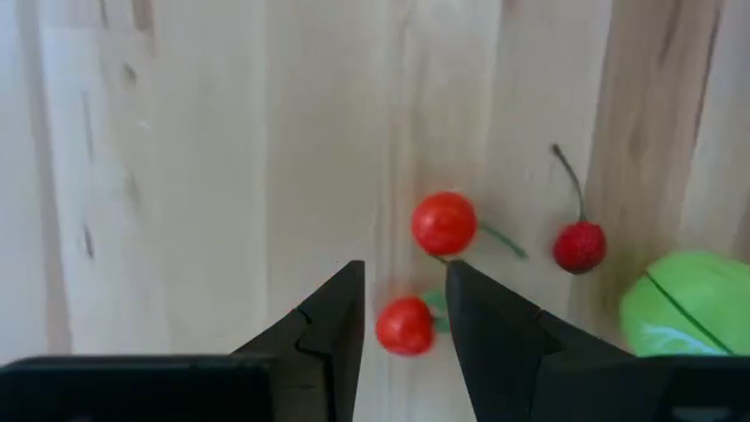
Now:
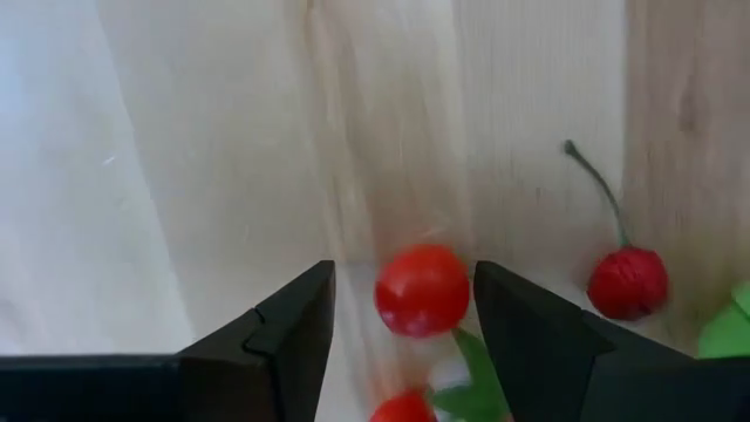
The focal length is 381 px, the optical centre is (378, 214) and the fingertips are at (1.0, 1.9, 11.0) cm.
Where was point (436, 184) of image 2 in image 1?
[464, 159]
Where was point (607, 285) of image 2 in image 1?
[566, 243]
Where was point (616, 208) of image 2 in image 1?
[580, 195]
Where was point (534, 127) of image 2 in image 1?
[535, 131]
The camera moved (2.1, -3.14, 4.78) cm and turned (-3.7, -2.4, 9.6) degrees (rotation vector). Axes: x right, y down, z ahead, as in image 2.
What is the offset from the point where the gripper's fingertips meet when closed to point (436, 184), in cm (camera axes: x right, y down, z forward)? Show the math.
Match in image 1: (464, 159)
Lens distortion: small
Without the rotation = (464, 159) rotated by (3.7, 2.4, -9.6) degrees = (469, 118)
Parallax in y = 118 - 184 = -66 px
Pixels from centre = 118 - 214 = -96 px
Depth = (focal length × move down - pixels from centre × move ahead) / parallax = (381 × (-3.14) - (-96) × 4.78) / (-66) = (-1196.34 - (-458.88)) / (-66) = -737.46 / (-66) = 11.2 cm
Right of the camera = (x - centre x) × depth / focal length = (436 - 378) × 11.2 / 381 = 1.7 cm
Down from the camera = (y - centre y) × depth / focal length = (184 - 214) × 11.2 / 381 = -0.9 cm
From the fingertips = (right, down, depth) - fingertips = (1.7, -0.9, 11.2) - (1.0, 1.9, 11.0) = (0.7, -2.8, 0.2) cm
Between the fingers? no
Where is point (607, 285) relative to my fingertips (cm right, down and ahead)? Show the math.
Match in image 1: (566, 243)
Lens distortion: small
Without the rotation = (566, 243) rotated by (3.7, 2.4, -9.6) degrees = (586, 185)
Parallax in y = 185 - 285 = -100 px
Pixels from centre = 185 - 214 = -29 px
Depth = (focal length × move down - pixels from centre × move ahead) / parallax = (381 × (-3.14) - (-29) × 4.78) / (-100) = (-1196.34 - (-138.62)) / (-100) = -1057.72 / (-100) = 10.6 cm
Right of the camera = (x - centre x) × depth / focal length = (607 - 378) × 10.6 / 381 = 6.4 cm
Down from the camera = (y - centre y) × depth / focal length = (285 - 214) × 10.6 / 381 = 2.0 cm
From the fingertips = (right, down, depth) - fingertips = (6.4, 2.0, 10.6) - (1.0, 1.9, 11.0) = (5.4, 0.1, -0.4) cm
Between the fingers? no
